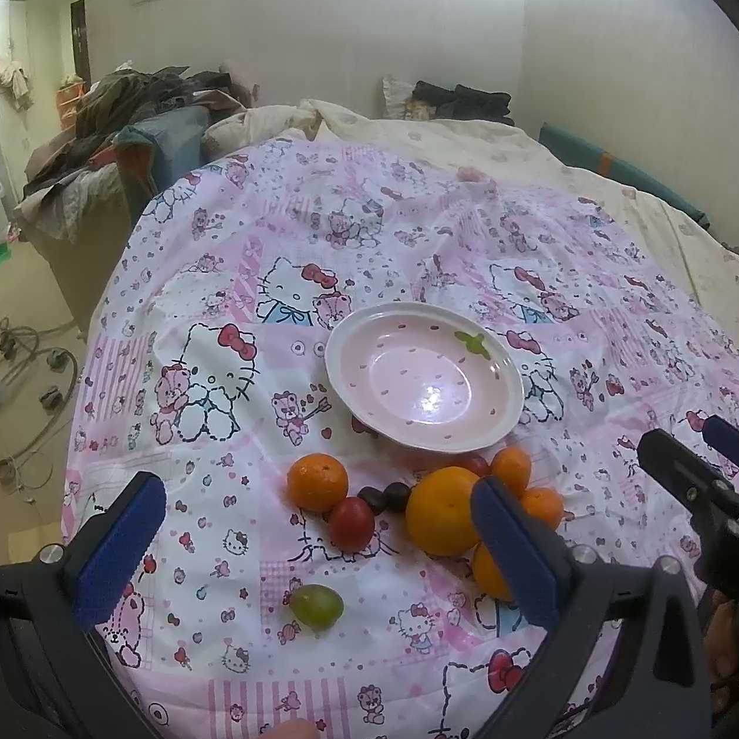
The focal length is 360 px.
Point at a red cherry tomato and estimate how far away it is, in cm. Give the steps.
Position in the image: (351, 516)
Edge pixels: (328, 525), (374, 525)
Size in the image = 374 - 328 = 46 px
Physical size ≈ 3.1 cm
Distance from the camera = focal length × physical size / size in the image = 360 × 3.1 / 46 = 24.3 cm
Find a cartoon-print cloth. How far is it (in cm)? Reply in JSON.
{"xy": [205, 387], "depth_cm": 31.3}
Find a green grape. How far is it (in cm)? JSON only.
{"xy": [316, 604], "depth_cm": 18.4}
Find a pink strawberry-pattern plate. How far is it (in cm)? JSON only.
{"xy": [424, 376], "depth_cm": 35.7}
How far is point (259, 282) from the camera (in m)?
0.423
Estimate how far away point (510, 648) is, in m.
0.163
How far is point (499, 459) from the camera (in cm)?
25.6
